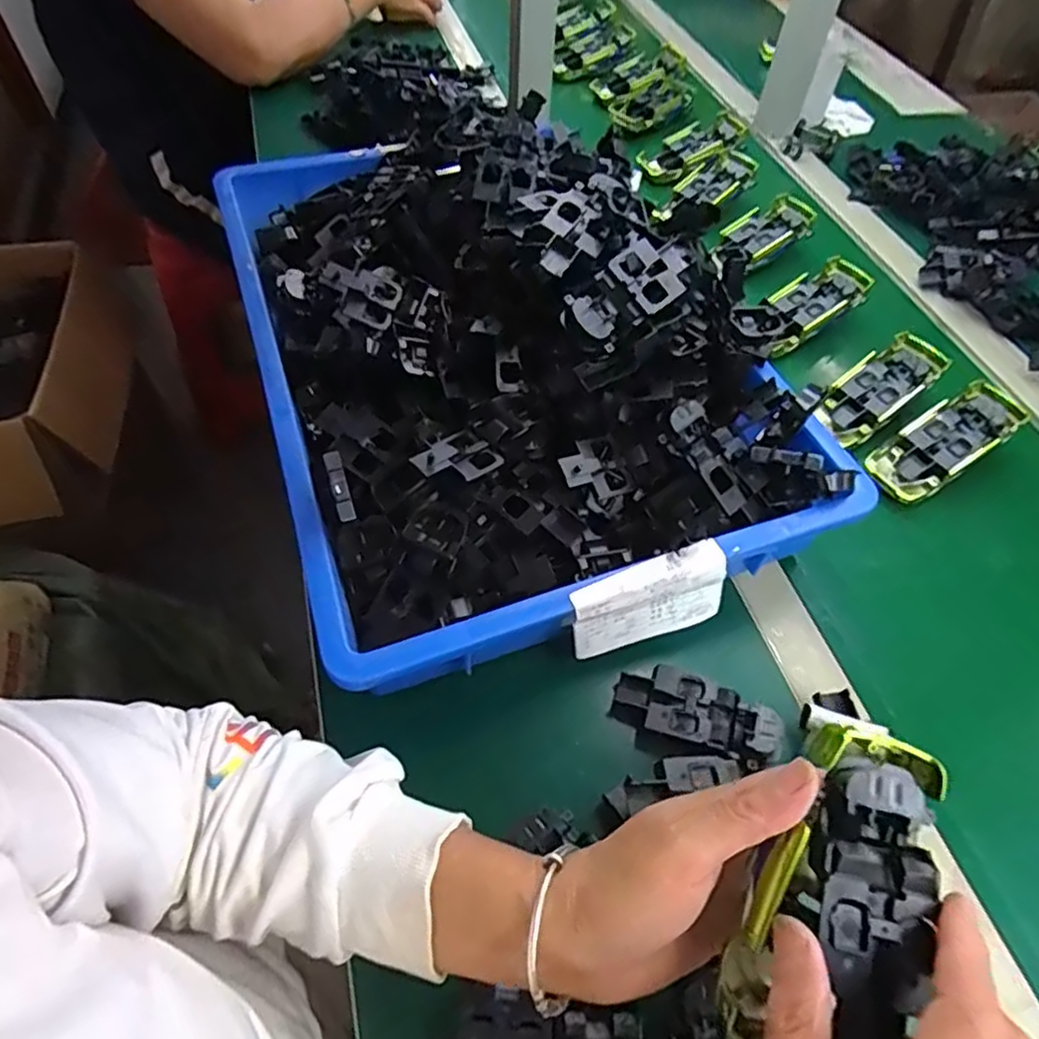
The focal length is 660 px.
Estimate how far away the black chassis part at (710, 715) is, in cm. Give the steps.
Endpoints: (613, 689), (789, 742)
Physical size ≈ 11.5 cm
Size in the image = √((789 − 613)² + (742 − 689)²) = 184 px
Depth = focal length × physical size ÷ size in the image = 660 × 11.5 ÷ 184 = 41.2 cm
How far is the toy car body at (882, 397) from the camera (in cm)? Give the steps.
Endpoints: (829, 430), (930, 344)
Physical size ≈ 11.7 cm
Size in the image = √((930 − 829)² + (430 − 344)²) = 133 px
Depth = focal length × physical size ÷ size in the image = 660 × 11.7 ÷ 133 = 58.1 cm
